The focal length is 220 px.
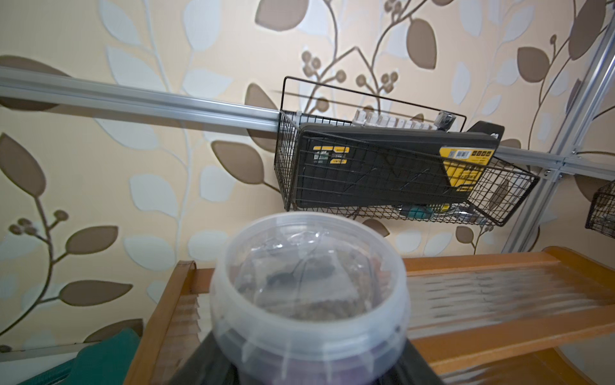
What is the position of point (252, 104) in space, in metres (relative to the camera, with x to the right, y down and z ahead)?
(-0.090, -0.135, 0.352)

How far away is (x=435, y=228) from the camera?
1.811ft

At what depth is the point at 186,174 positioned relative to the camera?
14.13 inches

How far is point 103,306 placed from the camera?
0.40 metres

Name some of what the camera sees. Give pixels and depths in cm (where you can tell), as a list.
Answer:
- seed container [310, 293]
- ribbed tier [499, 299]: 21.1 cm

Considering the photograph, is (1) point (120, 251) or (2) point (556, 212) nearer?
(1) point (120, 251)

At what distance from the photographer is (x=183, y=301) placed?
155 millimetres

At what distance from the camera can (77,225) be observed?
0.34 m

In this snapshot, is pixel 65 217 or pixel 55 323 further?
pixel 55 323

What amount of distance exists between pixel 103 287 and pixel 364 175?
48.8cm

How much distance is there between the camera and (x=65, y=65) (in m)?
0.28

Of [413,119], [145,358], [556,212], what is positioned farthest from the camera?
[556,212]

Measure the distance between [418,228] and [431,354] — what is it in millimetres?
437

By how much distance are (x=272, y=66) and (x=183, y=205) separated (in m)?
0.27

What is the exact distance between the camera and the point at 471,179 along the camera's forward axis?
284 mm

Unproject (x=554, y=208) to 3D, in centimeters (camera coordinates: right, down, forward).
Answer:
(66.0, 4.0, 57.1)

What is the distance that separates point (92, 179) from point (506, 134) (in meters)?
0.83

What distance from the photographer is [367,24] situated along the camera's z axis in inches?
14.03
